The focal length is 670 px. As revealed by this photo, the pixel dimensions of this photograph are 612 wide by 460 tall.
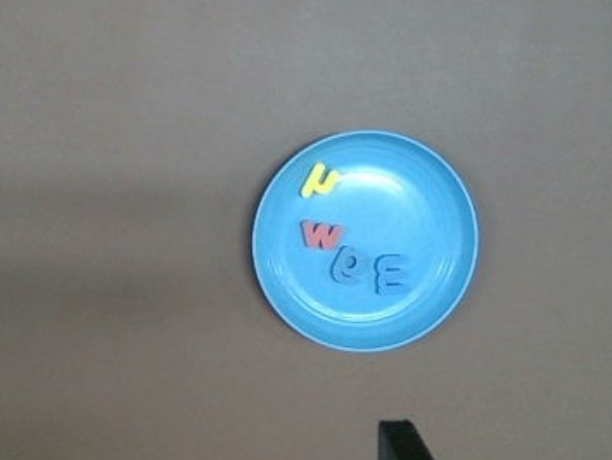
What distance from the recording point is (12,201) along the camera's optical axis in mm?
587

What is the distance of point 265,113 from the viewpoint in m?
0.598

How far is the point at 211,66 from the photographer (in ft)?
1.925

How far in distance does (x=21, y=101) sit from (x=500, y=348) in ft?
1.629

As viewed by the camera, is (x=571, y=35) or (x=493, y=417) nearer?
(x=571, y=35)

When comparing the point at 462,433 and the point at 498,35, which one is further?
the point at 462,433

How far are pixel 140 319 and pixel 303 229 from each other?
0.565 ft

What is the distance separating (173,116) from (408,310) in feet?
0.908

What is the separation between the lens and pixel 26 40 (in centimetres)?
56.6

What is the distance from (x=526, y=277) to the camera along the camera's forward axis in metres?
0.646

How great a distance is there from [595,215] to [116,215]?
438mm

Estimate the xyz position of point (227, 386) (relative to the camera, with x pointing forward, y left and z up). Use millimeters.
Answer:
(634, 75, -146)

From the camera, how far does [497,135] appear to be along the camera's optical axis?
24.54 inches

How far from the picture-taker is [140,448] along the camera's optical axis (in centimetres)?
63.5

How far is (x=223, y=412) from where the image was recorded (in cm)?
63.7

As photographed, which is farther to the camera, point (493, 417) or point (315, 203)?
point (493, 417)

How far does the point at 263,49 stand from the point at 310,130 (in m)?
0.084

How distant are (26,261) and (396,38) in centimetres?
39.3

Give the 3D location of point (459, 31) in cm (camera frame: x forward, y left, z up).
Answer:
(60.5, -13.5, 17.7)

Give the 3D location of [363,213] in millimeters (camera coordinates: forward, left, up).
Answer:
(617, -51, 15)

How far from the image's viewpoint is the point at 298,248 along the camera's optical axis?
61.5 cm
